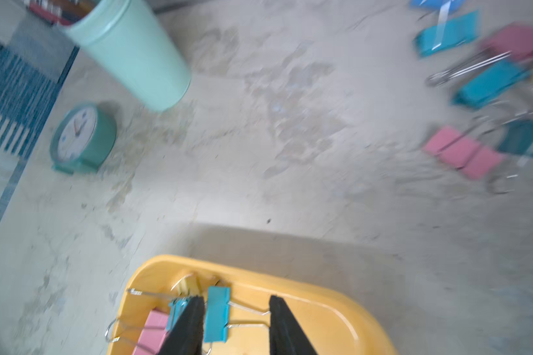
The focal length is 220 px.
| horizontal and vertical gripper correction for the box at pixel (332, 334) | 0.092 meters right / 0.125 meters down |
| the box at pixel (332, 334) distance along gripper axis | 0.068 meters |
